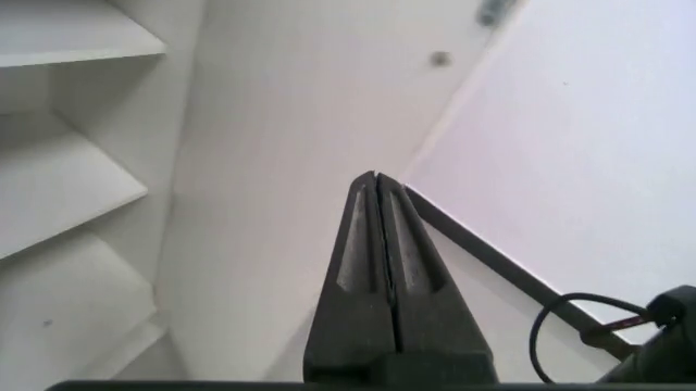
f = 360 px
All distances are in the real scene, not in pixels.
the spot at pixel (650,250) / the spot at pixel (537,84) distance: 12 inches
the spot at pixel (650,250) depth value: 21 inches
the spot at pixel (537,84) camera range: 22 inches
